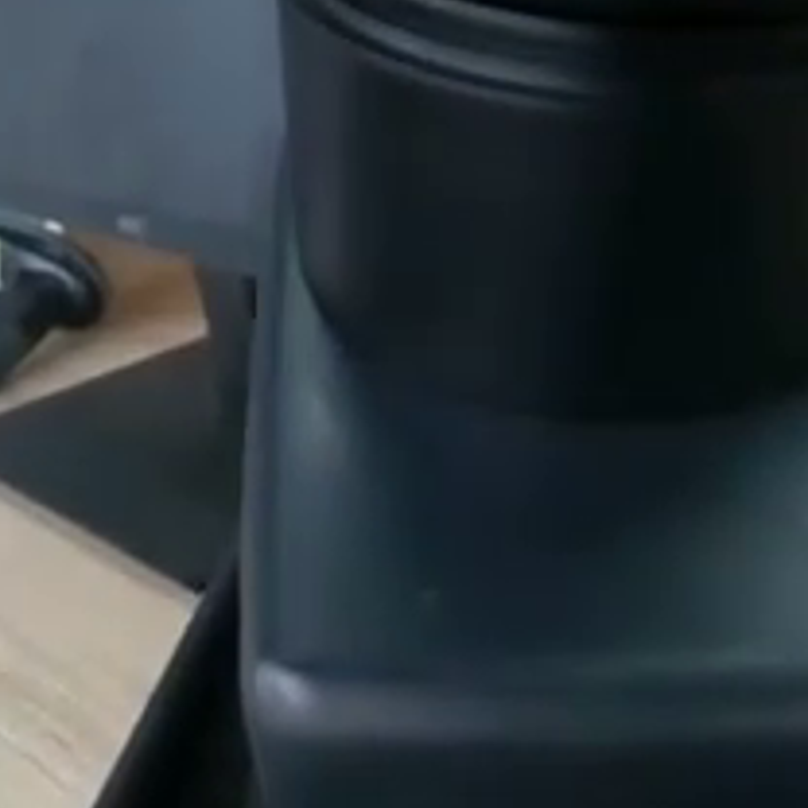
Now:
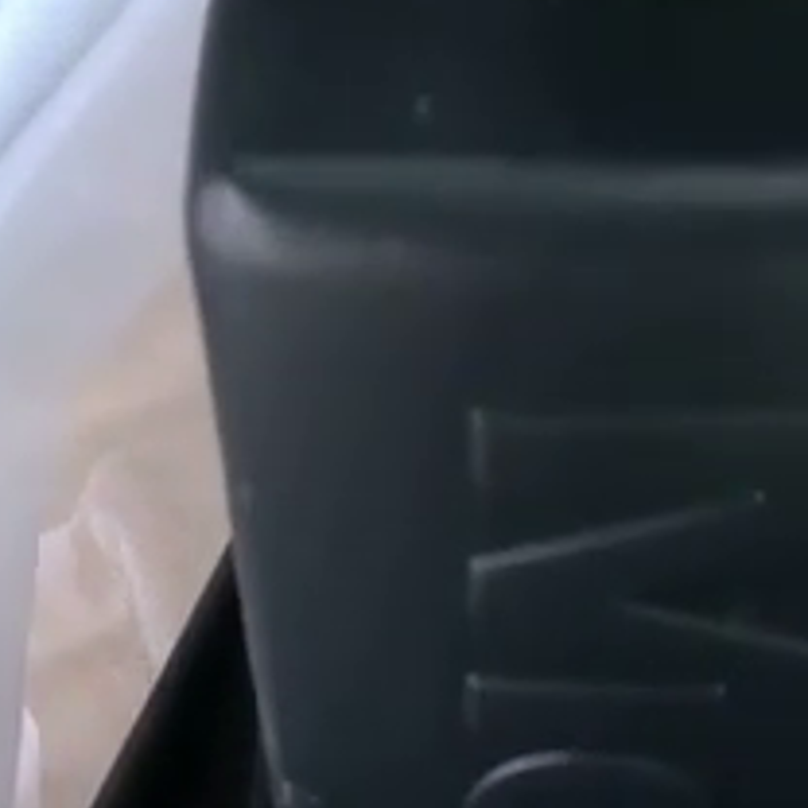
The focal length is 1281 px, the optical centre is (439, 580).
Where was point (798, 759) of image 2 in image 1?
on the gripper
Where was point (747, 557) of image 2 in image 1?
on the gripper
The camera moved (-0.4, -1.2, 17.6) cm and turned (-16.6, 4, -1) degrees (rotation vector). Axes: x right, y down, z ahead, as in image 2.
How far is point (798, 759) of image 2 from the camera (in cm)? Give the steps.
In image 1: it moves with the camera, so can't triangulate
Depth: about 6.0 cm
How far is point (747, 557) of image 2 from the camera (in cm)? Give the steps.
In image 1: it moves with the camera, so can't triangulate
Depth: about 5.1 cm
